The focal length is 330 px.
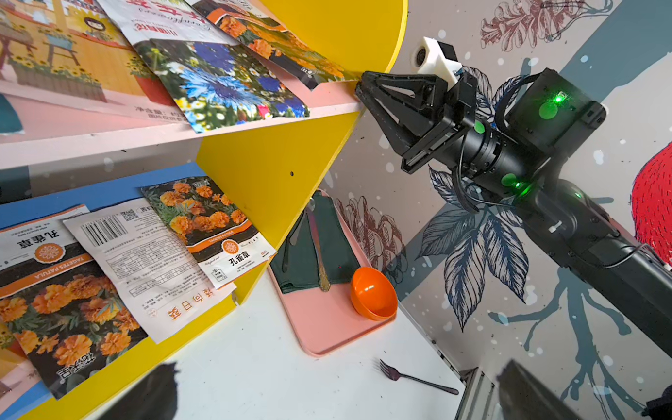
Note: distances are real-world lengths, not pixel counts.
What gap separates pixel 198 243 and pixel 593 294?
0.707 m

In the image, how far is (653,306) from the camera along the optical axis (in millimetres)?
285

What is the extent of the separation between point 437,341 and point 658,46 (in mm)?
702

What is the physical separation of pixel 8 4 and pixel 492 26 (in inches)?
26.96

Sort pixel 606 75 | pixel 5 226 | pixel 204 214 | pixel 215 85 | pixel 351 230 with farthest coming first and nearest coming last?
pixel 351 230 → pixel 606 75 → pixel 204 214 → pixel 5 226 → pixel 215 85

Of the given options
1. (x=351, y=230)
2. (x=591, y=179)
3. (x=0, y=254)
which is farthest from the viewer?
(x=351, y=230)

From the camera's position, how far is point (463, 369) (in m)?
0.831

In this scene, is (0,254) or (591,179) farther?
(591,179)

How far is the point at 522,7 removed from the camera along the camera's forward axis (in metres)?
0.572

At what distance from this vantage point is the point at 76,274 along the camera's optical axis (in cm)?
34.7

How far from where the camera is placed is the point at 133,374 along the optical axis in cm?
44.2

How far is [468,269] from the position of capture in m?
0.758

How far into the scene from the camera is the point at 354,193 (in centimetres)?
89.2

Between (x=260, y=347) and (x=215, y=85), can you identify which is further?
(x=260, y=347)

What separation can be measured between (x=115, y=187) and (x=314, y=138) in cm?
27.1

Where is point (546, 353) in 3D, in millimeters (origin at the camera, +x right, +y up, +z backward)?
(447, -282, -706)

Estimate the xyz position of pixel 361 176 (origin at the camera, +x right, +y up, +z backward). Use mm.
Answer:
(69, 84, -863)

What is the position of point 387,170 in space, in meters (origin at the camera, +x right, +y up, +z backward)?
(0.130, 0.094, -0.815)

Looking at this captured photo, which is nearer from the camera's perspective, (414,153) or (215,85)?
(215,85)

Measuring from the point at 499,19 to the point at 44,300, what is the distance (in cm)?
77.1

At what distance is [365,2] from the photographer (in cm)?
32.2

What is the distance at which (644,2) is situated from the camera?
19.03 inches

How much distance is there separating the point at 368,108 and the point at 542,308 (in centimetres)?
60.6
